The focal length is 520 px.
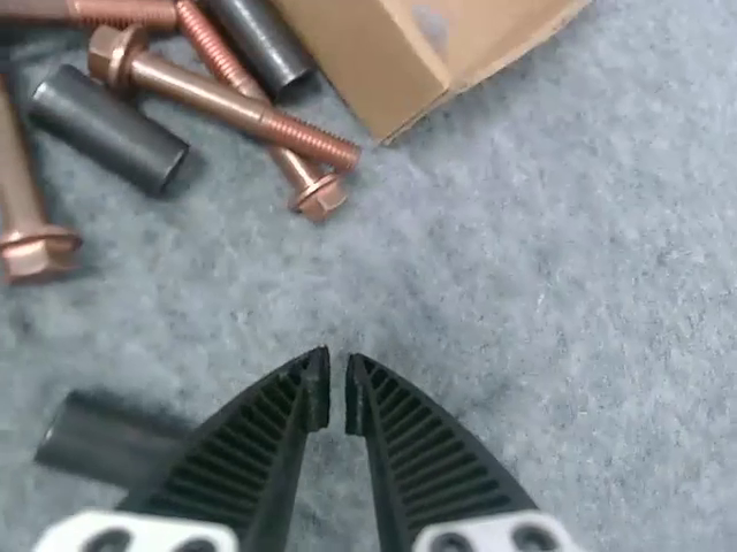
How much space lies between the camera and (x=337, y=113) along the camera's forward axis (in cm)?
17.9

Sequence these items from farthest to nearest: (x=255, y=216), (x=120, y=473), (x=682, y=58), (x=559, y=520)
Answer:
(x=682, y=58) → (x=559, y=520) → (x=255, y=216) → (x=120, y=473)

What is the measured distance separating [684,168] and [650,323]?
0.091 metres

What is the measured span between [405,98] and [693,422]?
207 millimetres

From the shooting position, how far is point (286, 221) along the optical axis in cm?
16.5

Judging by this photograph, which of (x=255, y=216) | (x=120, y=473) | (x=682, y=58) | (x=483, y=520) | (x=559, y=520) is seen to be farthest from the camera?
(x=682, y=58)

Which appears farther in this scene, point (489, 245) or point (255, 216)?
point (489, 245)

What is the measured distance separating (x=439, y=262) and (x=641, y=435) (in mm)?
124

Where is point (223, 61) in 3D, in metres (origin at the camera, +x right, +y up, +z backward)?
(-0.046, 0.063, -0.153)

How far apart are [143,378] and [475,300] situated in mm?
116

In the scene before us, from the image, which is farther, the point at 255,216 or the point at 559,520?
the point at 559,520

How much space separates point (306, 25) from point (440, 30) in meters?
0.061

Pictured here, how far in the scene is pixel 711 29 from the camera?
306 millimetres

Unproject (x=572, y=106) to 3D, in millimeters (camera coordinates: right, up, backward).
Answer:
(89, 78, -238)

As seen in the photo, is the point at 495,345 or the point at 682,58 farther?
the point at 682,58

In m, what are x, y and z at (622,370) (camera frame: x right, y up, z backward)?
(0.106, -0.041, -0.227)

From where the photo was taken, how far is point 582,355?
0.217 meters

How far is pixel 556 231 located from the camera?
221mm

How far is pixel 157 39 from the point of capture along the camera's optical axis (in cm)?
15.4

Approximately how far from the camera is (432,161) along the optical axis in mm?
196

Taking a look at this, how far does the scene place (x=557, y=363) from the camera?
21.0 centimetres

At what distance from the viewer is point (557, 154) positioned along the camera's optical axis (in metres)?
0.229

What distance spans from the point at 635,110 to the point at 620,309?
0.336ft
